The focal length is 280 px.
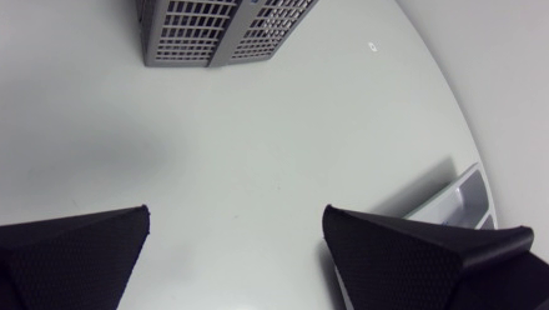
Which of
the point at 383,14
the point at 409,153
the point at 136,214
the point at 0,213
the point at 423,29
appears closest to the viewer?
the point at 136,214

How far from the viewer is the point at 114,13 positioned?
0.244m

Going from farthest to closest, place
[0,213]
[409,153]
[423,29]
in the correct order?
[423,29] > [409,153] > [0,213]

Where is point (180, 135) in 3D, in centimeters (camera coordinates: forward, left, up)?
(24.1, 8.3, 1.7)

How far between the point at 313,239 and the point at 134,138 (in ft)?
0.632

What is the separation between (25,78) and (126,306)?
223 millimetres

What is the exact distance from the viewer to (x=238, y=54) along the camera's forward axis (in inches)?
10.67

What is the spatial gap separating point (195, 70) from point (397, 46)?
0.421 metres

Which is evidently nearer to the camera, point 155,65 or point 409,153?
point 155,65

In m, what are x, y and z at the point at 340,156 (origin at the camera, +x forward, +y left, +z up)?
(0.322, -0.076, -0.003)

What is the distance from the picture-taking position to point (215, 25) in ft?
0.709

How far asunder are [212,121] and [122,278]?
0.627 ft

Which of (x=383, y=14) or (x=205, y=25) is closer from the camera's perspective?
(x=205, y=25)

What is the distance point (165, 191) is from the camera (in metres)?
0.219

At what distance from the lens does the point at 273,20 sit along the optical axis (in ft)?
0.773

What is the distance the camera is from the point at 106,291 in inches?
2.87

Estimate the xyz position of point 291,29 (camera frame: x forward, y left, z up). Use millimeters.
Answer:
(262, -19, 123)

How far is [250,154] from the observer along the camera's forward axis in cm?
26.8

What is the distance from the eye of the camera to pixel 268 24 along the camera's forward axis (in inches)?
9.40

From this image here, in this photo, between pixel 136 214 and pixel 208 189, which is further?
pixel 208 189

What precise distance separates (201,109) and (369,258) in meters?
0.215

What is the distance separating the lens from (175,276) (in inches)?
7.92

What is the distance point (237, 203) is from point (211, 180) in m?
0.030
